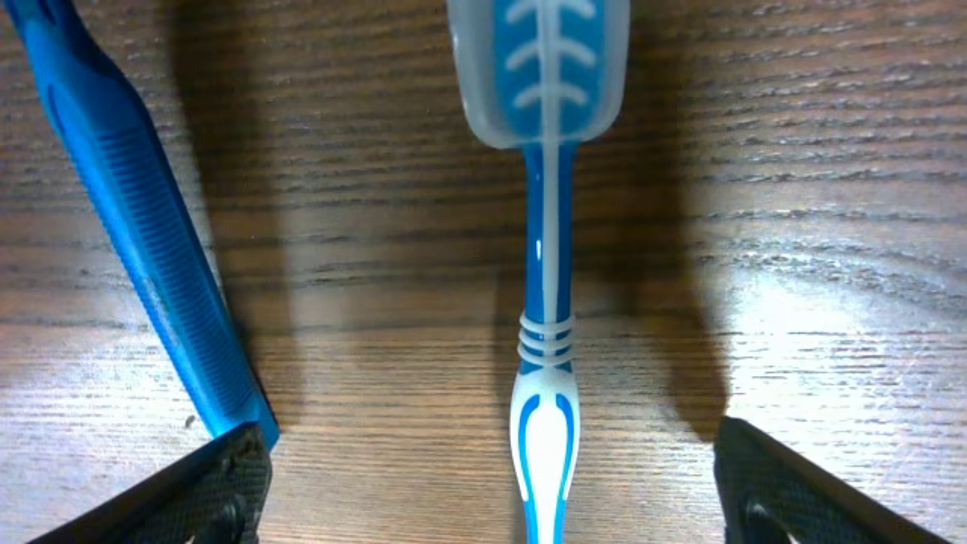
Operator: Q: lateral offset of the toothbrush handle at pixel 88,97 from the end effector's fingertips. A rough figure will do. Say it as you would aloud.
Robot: left by six centimetres
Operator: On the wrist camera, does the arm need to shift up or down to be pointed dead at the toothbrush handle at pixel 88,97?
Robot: up
